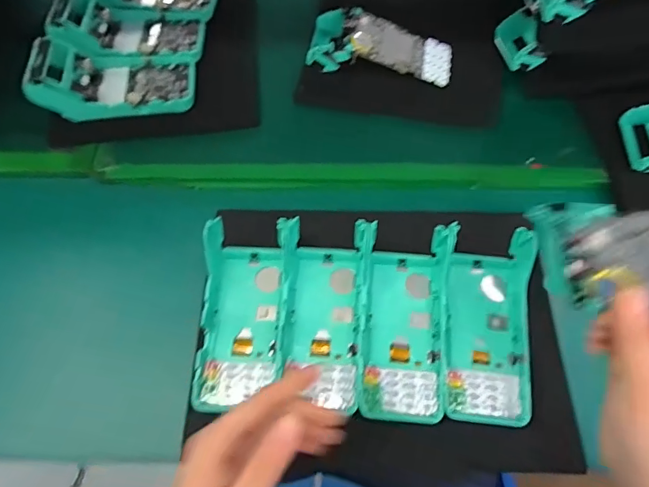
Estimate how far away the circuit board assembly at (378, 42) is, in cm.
54.1
